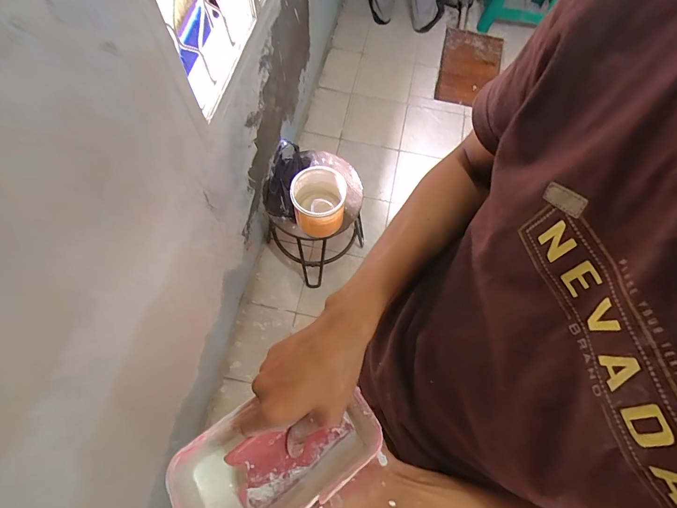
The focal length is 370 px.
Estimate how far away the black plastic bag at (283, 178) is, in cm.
110.5
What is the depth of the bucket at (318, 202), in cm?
109.8
